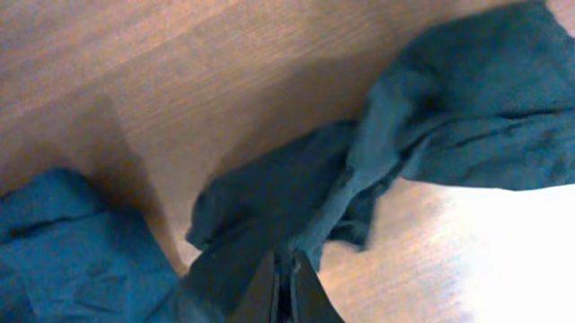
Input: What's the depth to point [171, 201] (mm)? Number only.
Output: 346
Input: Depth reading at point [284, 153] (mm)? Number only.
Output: 336
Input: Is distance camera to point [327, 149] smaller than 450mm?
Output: yes
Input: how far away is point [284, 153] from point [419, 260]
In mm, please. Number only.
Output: 200
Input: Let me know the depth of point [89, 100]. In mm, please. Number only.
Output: 347
